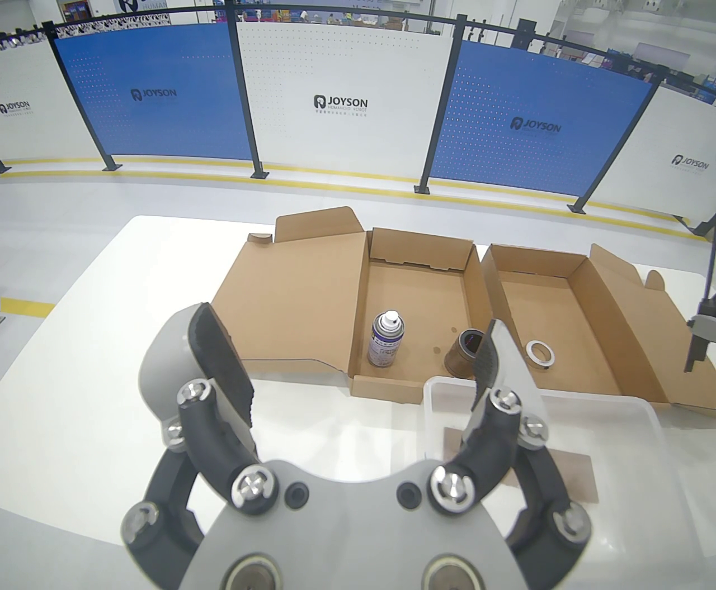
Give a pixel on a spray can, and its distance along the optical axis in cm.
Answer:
(386, 340), 35.9 cm

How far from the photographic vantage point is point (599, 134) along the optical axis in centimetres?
190.8

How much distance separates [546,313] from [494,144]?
2.188m

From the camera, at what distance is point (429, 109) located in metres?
1.939

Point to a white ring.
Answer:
[540,352]

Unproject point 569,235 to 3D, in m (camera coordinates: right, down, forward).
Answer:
(1.756, -0.579, 2.092)

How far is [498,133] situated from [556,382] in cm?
231.7

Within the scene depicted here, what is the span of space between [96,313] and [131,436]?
25.9 centimetres

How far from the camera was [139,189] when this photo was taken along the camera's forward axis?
219.5 cm

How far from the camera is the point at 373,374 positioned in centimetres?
41.8

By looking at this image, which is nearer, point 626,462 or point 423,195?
point 626,462

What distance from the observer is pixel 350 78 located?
183.5cm

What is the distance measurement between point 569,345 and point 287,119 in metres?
2.420

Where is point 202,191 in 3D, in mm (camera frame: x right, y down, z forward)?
(-1278, -979, 2216)

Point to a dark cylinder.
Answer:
[462,361]

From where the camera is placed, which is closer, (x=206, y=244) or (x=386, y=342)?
(x=386, y=342)

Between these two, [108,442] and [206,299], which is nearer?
[108,442]

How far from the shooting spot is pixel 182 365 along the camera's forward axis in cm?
8.6

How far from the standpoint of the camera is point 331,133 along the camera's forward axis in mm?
2136

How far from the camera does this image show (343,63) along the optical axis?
1.771 meters

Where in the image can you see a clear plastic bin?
[604,428]
